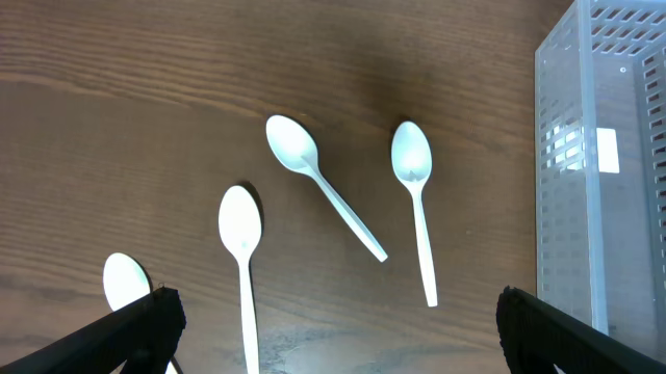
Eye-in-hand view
Prompt: Scanning the photo from top to bottom, which of the white utensil handle at (419, 217) or the spoon at (292, 144) would you reach last?
Response: The white utensil handle

Prompt: A hand sweeping in sideways from the left side of the frame would come level with which one first, the spoon at (292, 144) or the white utensil handle at (419, 217)?
Response: The spoon

Prompt: Which side of the spoon at (292, 144) needs a block so the white utensil handle at (419, 217) can't slide sideways into it, left or right, from the camera's view?
Response: Right

